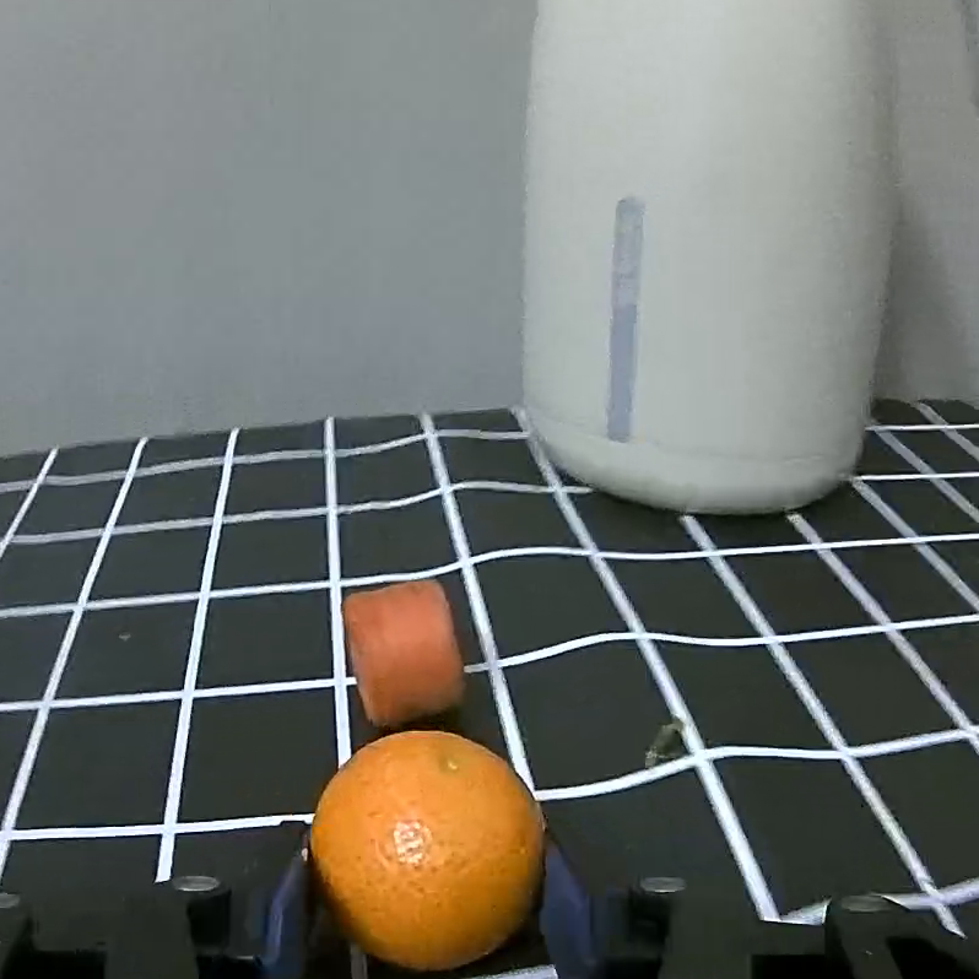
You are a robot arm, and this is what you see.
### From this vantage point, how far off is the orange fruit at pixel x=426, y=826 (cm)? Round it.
12 cm

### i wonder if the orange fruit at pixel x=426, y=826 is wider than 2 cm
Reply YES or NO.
YES

